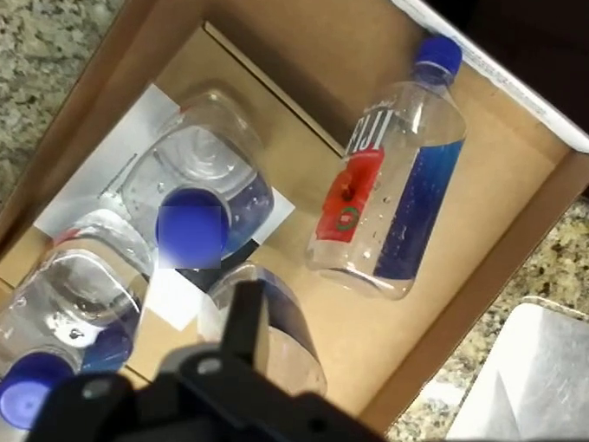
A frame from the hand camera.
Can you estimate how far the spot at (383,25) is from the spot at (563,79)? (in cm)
About 100.8 cm.
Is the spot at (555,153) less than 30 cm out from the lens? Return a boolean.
False
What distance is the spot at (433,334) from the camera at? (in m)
About 0.510 m.
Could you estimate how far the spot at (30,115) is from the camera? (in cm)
About 44.6 cm.
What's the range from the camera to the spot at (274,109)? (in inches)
About 17.0 in.
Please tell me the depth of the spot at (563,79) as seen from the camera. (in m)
About 1.308 m.
